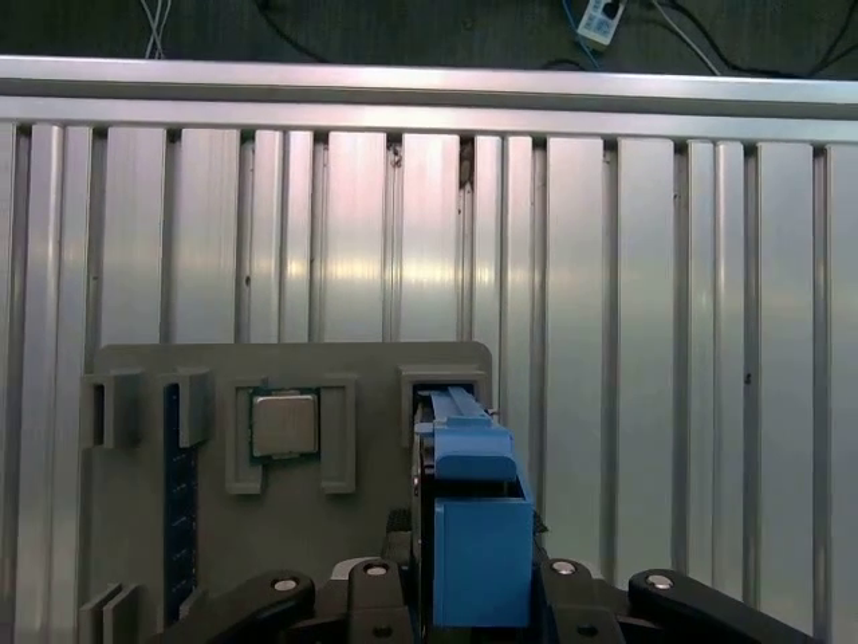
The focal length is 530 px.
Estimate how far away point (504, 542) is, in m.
0.115
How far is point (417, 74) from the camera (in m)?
0.291
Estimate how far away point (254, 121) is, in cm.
28.9
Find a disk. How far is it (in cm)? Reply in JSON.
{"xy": [469, 510], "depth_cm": 11.6}
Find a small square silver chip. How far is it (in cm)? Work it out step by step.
Position in the image: (284, 423)
Endpoints: (284, 392), (284, 458)
Apparent size = 458 - 392 = 66 px
Real size ≈ 3.3 cm
Distance = focal length * real size / apparent size = 530 * 3.3 / 66 = 26.5 cm
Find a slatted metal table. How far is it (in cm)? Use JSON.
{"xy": [644, 336], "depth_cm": 29.2}
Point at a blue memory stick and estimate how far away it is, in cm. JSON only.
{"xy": [172, 497], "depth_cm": 25.3}
